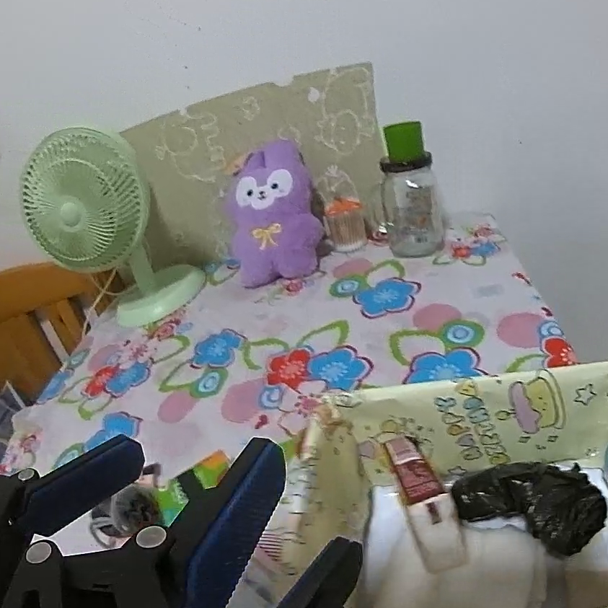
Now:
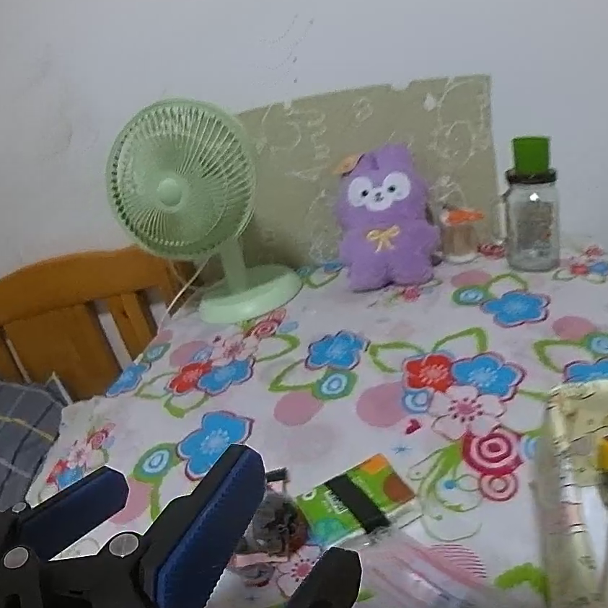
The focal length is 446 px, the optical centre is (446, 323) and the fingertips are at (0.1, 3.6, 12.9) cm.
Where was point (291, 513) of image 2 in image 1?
[144, 503]
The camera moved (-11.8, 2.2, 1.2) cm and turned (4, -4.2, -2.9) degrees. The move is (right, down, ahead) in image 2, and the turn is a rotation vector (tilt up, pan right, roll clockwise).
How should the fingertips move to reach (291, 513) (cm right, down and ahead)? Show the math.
In image 1: (144, 503)
Lens distortion: too large to triangulate
Depth ~ 25.6 cm
Right of the camera ~ -10.0 cm
Down from the camera ~ 12.2 cm
Offset = (right, down, depth) - fingertips = (-10.0, 12.2, 25.6) - (0.1, 3.6, 12.9) = (-10.1, 8.6, 12.7) cm
Between the fingers? no
